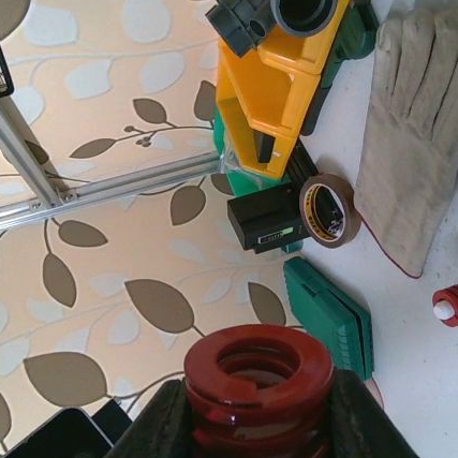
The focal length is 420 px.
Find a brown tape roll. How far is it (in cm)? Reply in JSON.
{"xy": [341, 232], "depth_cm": 54.3}
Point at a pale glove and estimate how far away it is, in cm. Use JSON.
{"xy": [434, 84], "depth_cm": 32.0}
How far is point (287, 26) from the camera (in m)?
0.370
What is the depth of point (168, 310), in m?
0.793
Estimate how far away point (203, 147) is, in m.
0.843
